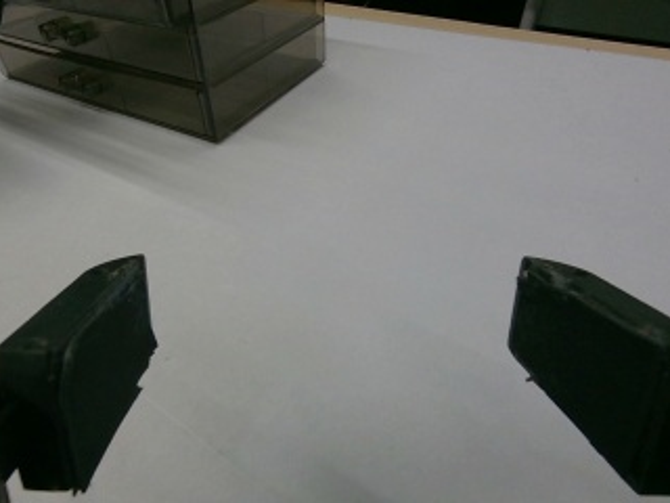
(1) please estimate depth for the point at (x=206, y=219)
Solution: ~8.8 inches
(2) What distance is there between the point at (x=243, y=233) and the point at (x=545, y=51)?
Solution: ~11.2 inches
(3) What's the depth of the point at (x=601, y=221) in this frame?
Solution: ~8.7 inches
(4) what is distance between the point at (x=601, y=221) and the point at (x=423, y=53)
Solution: ~8.2 inches
